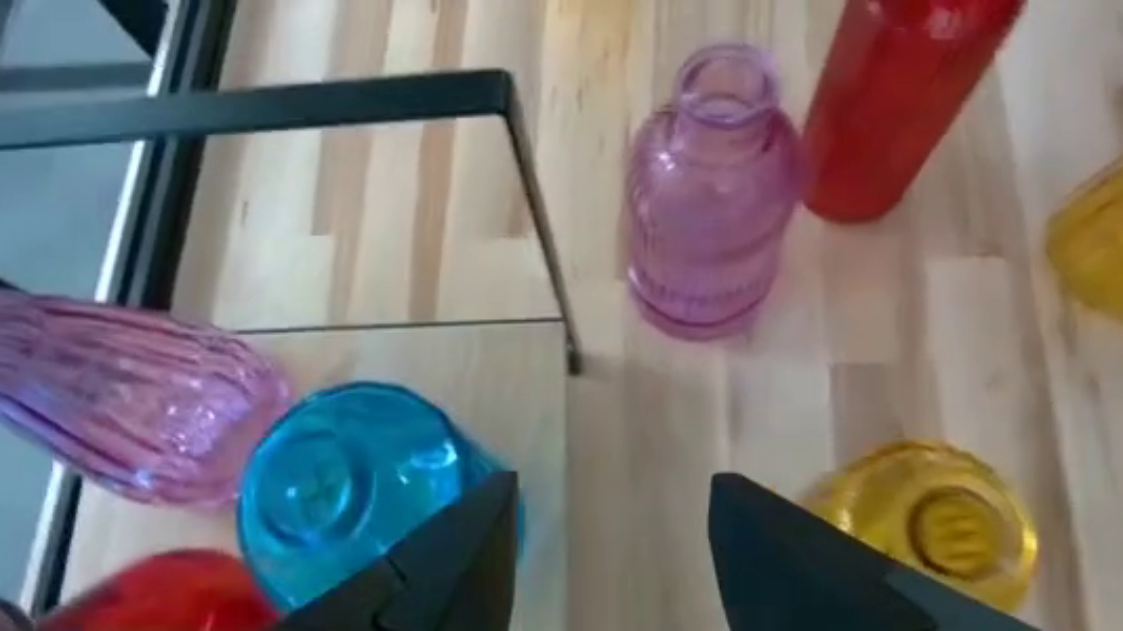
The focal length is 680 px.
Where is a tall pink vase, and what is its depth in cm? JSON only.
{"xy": [85, 379], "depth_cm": 19.0}
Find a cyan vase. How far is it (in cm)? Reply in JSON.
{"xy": [350, 474], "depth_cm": 15.3}
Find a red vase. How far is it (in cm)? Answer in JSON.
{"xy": [160, 596], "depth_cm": 20.2}
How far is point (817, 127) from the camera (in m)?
0.276
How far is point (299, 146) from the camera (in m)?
0.362
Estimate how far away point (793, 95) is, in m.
0.334
